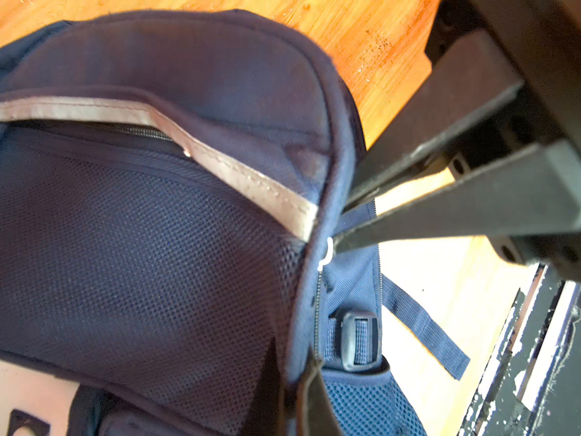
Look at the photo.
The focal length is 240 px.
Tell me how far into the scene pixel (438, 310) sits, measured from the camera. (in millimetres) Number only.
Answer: 258
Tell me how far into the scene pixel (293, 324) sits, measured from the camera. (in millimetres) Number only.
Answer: 69
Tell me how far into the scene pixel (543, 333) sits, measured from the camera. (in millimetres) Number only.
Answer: 272
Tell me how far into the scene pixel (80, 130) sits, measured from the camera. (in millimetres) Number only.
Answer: 122
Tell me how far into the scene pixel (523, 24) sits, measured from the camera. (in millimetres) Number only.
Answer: 59
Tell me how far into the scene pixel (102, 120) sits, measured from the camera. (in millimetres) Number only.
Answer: 107
